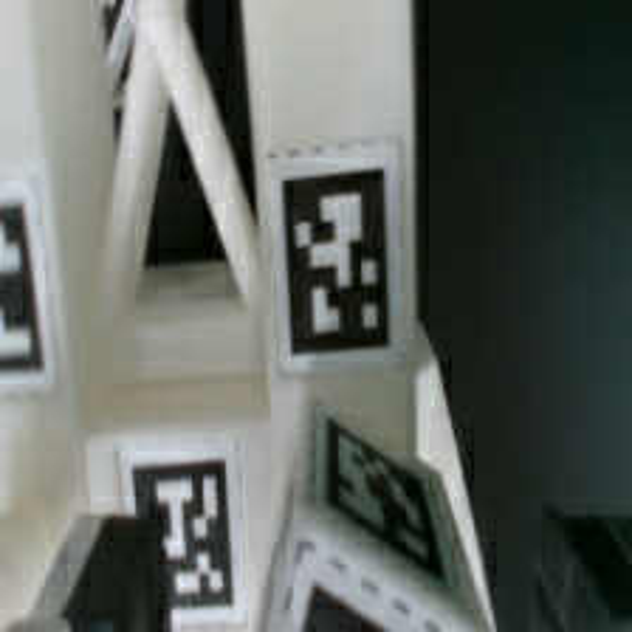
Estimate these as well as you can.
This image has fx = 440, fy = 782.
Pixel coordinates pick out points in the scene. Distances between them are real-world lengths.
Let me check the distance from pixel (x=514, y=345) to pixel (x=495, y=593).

69 mm

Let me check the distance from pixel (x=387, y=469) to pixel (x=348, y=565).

23 mm

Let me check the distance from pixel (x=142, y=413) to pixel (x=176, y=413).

7 mm

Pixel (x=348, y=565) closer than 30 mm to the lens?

nope

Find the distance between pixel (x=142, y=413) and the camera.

94 mm

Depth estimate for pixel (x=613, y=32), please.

176 mm

